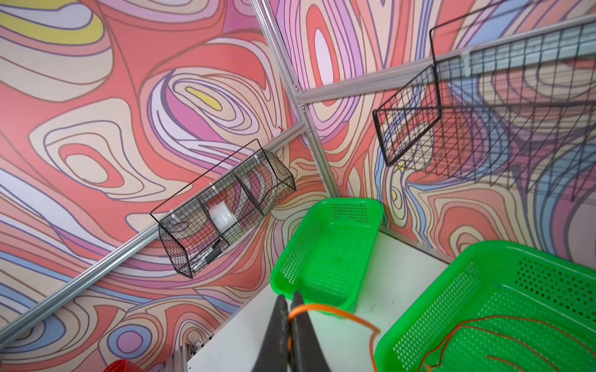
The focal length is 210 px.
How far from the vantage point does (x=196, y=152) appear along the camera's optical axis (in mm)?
603

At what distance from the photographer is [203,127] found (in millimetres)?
598

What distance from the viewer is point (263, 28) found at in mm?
615

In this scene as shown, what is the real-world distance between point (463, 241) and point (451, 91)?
1.138 ft

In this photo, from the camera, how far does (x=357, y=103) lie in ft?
1.814

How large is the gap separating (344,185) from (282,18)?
0.548 metres

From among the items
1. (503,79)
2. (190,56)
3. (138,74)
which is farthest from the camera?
(190,56)

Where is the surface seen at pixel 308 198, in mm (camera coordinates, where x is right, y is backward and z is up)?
(81, -835, -48)

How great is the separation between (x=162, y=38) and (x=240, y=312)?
0.772 m

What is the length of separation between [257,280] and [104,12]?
0.823 metres

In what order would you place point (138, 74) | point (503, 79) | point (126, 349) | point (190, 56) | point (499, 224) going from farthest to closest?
point (126, 349) → point (190, 56) → point (138, 74) → point (499, 224) → point (503, 79)

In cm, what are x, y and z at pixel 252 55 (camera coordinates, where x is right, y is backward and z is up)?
(-10.5, -62.2, 36.4)

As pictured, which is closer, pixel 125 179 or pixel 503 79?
pixel 503 79

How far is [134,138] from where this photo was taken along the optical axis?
1.730ft

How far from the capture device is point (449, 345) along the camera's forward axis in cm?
41.3

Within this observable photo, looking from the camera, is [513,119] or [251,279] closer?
[513,119]

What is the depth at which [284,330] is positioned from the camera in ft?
0.232

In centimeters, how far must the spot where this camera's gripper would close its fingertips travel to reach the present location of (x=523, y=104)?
44.3

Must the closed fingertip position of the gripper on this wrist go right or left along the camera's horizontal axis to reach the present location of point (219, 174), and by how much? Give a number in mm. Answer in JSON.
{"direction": "left", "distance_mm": 213}

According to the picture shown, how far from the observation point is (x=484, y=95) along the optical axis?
0.340 meters

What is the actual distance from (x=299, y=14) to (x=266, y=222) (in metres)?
0.596

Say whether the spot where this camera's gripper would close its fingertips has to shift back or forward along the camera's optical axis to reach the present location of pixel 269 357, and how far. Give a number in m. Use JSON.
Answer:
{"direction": "back", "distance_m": 0.036}

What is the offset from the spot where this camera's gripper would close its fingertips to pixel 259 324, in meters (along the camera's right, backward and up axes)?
(-0.086, -0.539, -0.344)

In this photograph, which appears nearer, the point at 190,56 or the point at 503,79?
the point at 503,79

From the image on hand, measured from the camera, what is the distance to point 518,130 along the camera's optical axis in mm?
330

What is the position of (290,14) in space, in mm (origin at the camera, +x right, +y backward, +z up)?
(6, -557, 428)

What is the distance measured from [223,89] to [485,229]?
725 millimetres
